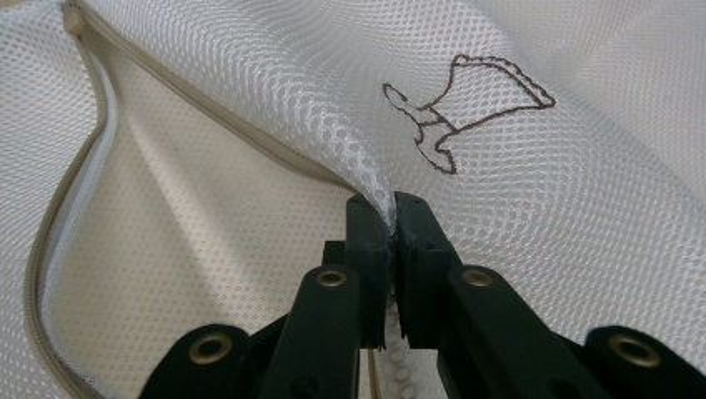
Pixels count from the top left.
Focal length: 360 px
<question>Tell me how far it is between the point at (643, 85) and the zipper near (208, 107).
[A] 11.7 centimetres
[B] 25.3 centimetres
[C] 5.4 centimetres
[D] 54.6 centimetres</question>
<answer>B</answer>
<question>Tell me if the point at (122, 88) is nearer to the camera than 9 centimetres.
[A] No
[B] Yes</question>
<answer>A</answer>
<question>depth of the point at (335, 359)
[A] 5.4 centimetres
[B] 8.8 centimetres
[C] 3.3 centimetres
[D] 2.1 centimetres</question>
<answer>A</answer>
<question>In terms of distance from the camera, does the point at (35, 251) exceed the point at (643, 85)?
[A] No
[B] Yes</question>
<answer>A</answer>
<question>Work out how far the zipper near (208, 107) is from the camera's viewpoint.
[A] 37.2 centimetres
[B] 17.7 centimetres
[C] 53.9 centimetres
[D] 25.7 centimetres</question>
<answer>B</answer>
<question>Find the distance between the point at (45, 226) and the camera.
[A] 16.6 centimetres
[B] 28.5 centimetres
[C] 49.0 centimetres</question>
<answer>A</answer>
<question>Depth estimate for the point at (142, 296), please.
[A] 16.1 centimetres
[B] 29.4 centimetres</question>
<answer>A</answer>
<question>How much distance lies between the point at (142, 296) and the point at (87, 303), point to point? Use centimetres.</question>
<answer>2.3 centimetres</answer>
